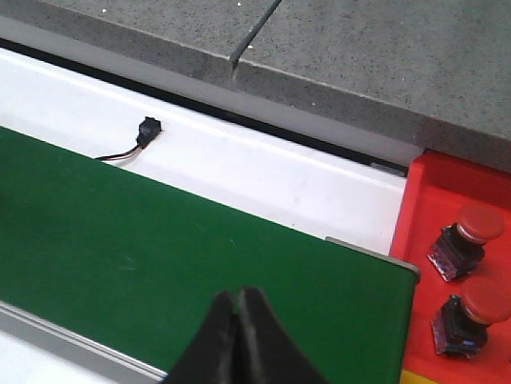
Query: Would a 8.1 cm advance of the TCP along its approach vector fall short of the red button @ column 486, row 299? Reply YES or NO.
Result: YES.
Query: How much lateral travel brings the tool tip in line with the red button @ column 486, row 299 (cm)?
Result: Right: 18.0 cm.
